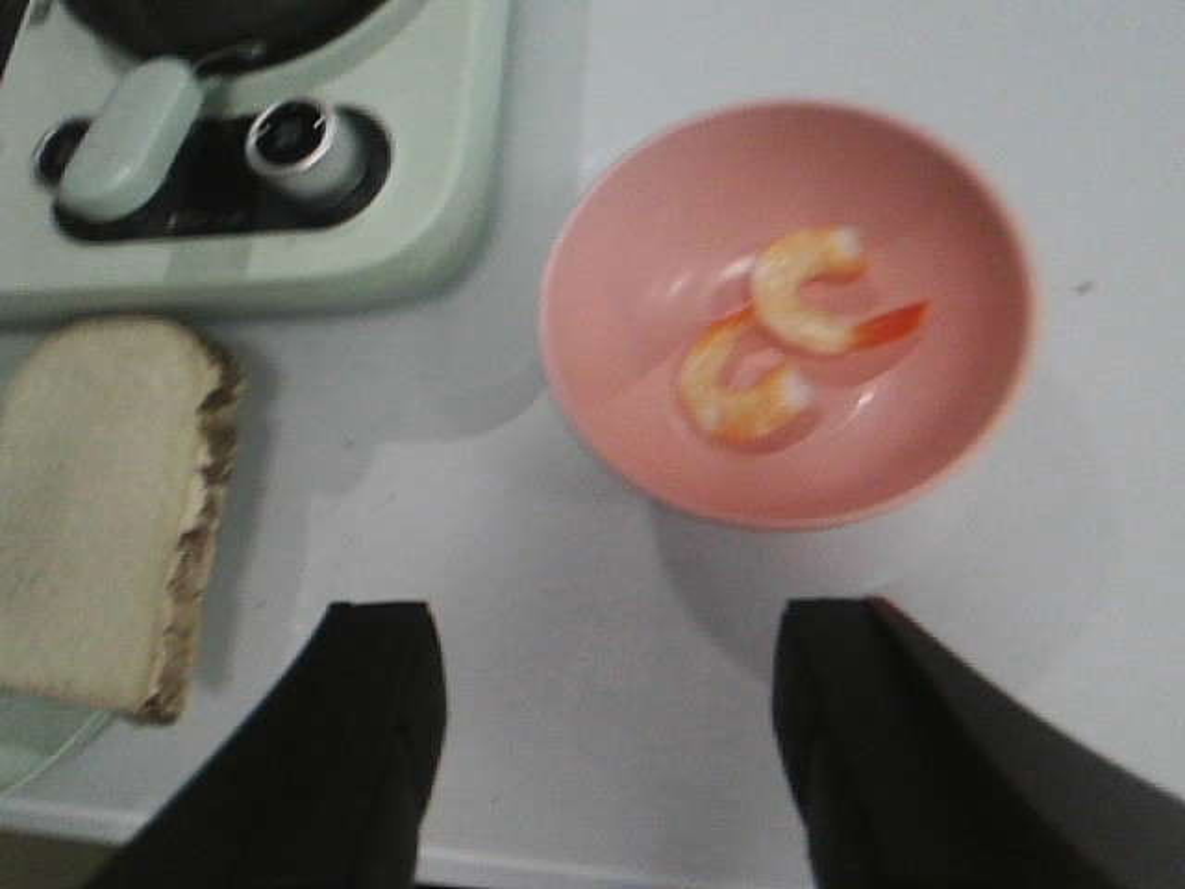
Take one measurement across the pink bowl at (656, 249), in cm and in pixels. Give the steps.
Real size ≈ 13.3 cm
Edge pixels: (541, 315), (1034, 315)
Size in the image = 1034 - 541 = 493 px
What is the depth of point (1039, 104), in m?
0.315
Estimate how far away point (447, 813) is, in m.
0.286
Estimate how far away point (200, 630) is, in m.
0.331
